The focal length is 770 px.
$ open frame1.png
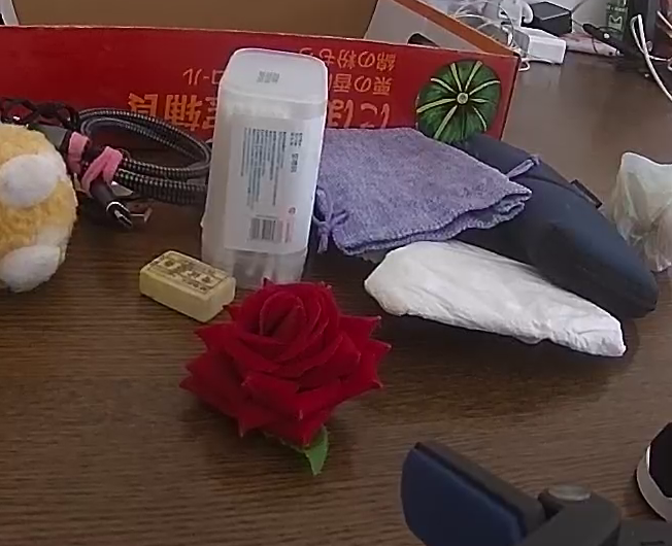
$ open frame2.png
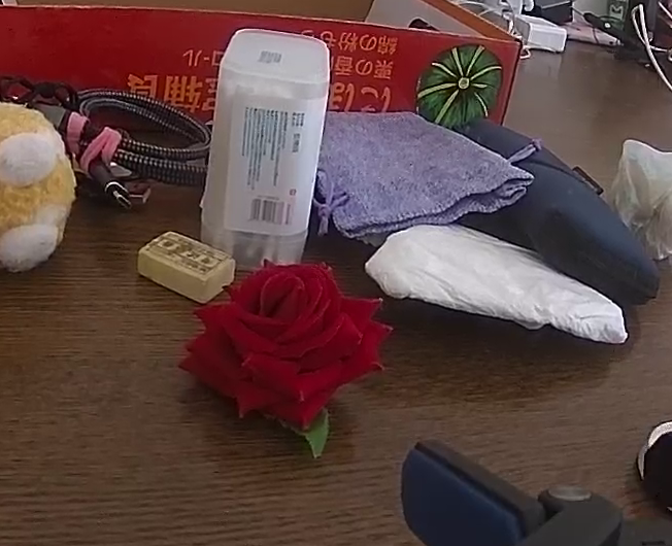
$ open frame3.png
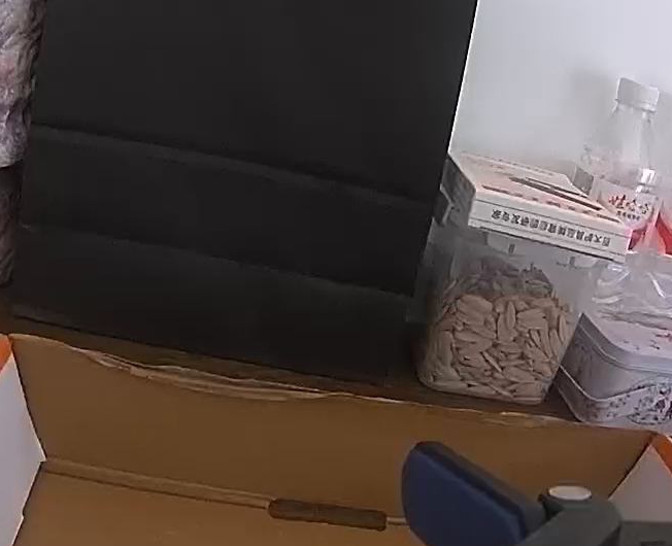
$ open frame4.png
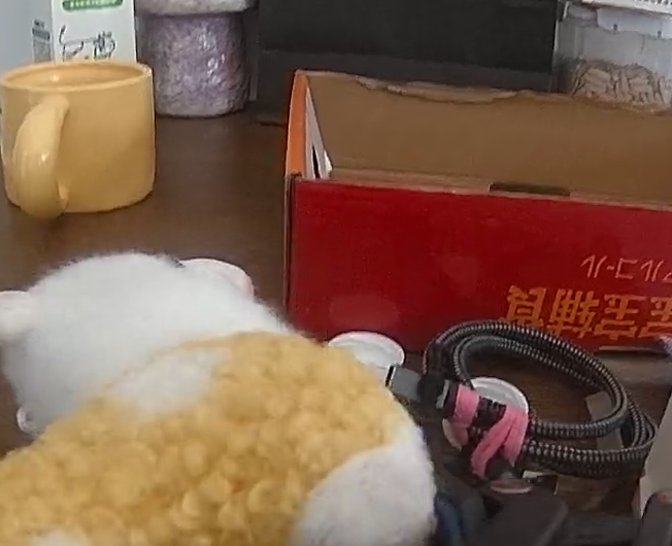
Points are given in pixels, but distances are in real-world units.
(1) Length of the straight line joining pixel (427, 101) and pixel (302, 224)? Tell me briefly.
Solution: 237 millimeters or so.
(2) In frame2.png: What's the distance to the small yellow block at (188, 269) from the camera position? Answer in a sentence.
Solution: The camera is 277 millimeters from the small yellow block at (188, 269).
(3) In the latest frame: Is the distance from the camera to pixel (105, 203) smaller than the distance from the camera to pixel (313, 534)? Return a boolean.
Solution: False
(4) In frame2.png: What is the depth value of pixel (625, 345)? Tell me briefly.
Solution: Close to 311 millimeters.
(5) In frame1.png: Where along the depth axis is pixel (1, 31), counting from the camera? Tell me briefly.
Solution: Roughly 351 millimeters from the viewpoint.
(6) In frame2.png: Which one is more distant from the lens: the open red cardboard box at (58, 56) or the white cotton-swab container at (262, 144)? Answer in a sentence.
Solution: The open red cardboard box is farther.
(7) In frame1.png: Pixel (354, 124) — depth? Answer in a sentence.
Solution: I'd say 445 millimeters.
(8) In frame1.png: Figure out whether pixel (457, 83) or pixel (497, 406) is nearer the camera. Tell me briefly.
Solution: Pixel (497, 406), by the look of it.
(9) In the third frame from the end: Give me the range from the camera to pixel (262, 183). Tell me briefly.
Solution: Approximately 284 millimeters.
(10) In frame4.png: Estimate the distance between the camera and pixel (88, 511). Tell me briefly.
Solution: Roughly 92 millimeters from the viewpoint.
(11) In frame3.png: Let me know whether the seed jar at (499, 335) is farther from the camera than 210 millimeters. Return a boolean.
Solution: True
